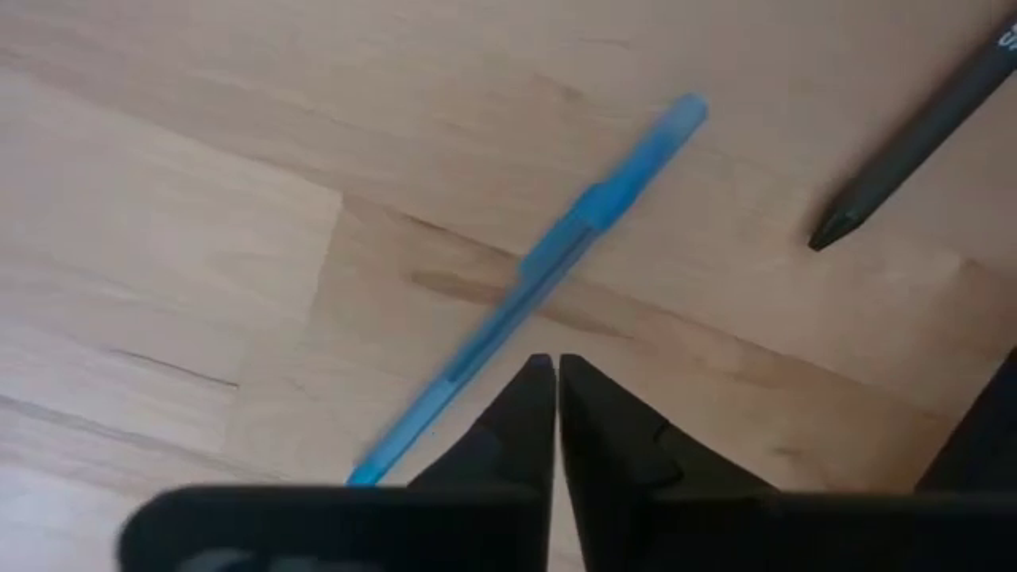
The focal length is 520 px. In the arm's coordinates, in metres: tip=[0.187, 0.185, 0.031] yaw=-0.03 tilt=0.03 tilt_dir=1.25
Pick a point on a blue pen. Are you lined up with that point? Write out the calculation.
Blue pen: pixel (533, 286)
Spot straight below the gripper: (544, 301)
Offset right in the picture ≈ -0.003 m
Offset up in the picture ≈ 0.005 m
Picture right, in the arm's axes = (cos(yaw), sin(yaw)) = (cos(-0.03), sin(-0.03)) = (1.000, -0.030)
Picture up, in the arm's axes = (-sin(yaw), cos(yaw)) = (0.030, 1.000)
Move = offset right · picture right + offset up · picture up = -0.003 · (1.000, -0.030) + 0.005 · (0.030, 1.000) = (-0.003, 0.005) m
Goal = tip + move = (0.187, 0.185) + (-0.003, 0.005) = (0.184, 0.190) m
Distance to move = √((-0.003)² + 0.005²) = 0.006 m
Lined up (within 0.02 m)? 0.006 < 0.02, so yes
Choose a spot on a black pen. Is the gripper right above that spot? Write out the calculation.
Black pen: pixel (922, 135)
Spot straight below the gripper: (544, 301)
Offset right in the picture ≈ 0.095 m
Offset up in the picture ≈ 0.047 m
Picture right, in the arm's axes = (cos(yaw), sin(yaw)) = (cos(-0.03), sin(-0.03)) = (1.000, -0.030)
Picture up, in the arm's axes = (-sin(yaw), cos(yaw)) = (0.030, 1.000)
Move = offset right · picture right + offset up · picture up = 0.095 · (1.000, -0.030) + 0.047 · (0.030, 1.000) = (0.096, 0.044) m
Goal = tip + move = (0.187, 0.185) + (0.096, 0.044) = (0.283, 0.229) m
Distance to move = √(0.096² + 0.044²) = 0.106 m
Lined up (within 0.02 m)? 0.106 ≥ 0.02, so no
